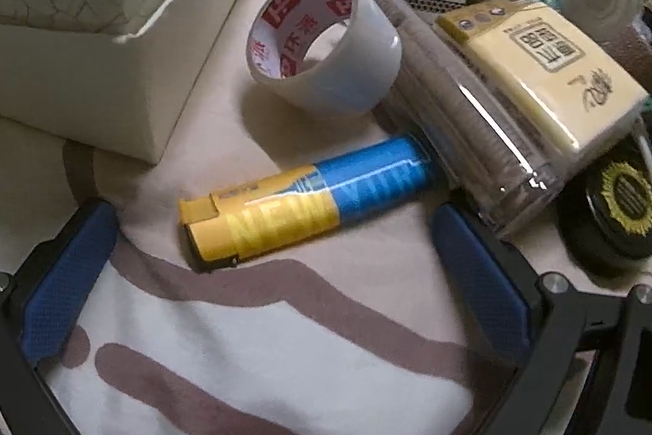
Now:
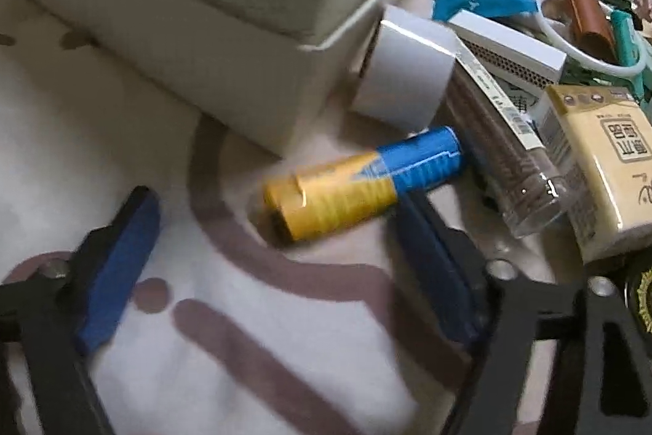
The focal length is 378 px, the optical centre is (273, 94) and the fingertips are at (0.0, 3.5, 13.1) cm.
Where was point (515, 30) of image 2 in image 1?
out of view
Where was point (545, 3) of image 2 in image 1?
out of view
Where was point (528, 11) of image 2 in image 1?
out of view
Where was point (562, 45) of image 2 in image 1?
out of view
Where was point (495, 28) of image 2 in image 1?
out of view
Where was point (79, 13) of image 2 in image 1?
out of view
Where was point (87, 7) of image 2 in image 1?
out of view
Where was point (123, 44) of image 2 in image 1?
out of view
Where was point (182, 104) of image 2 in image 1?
[46, 137]
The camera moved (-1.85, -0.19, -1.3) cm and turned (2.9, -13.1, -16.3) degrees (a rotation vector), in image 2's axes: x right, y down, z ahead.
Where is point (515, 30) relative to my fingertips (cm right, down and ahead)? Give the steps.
In image 1: out of view, so can't triangulate
Depth by eye ≈ 17.3 cm
Right of the camera ≈ 13.2 cm
Down from the camera ≈ -3.5 cm
Offset = (right, down, depth) - fingertips = (13.2, -3.5, 17.3) - (0.0, 3.5, 13.1) = (13.2, -7.0, 4.2) cm
Between the fingers? no
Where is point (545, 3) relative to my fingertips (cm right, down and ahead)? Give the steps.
In image 1: out of view, so can't triangulate
Depth by eye ≈ 18.2 cm
Right of the camera ≈ 16.6 cm
Down from the camera ≈ -5.5 cm
Offset = (right, down, depth) - fingertips = (16.6, -5.5, 18.2) - (0.0, 3.5, 13.1) = (16.6, -9.0, 5.1) cm
Between the fingers? no
